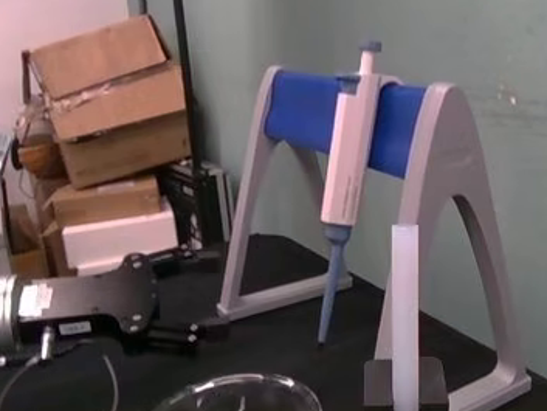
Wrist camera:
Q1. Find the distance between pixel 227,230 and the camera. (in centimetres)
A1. about 181.9cm

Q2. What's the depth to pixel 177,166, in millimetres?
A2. about 1952mm

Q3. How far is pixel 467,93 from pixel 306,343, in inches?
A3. about 18.8in

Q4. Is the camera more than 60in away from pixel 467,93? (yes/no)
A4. no

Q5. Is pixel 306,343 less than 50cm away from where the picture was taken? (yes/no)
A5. no

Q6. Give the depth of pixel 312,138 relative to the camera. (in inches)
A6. about 22.7in

